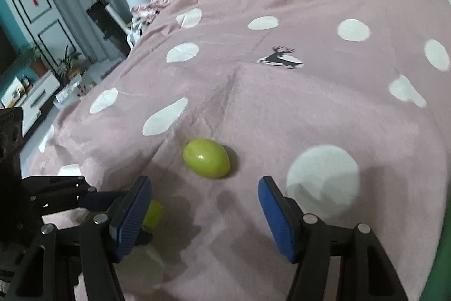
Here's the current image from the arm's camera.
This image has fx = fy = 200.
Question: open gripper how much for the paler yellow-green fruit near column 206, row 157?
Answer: About 4.5 centimetres across.

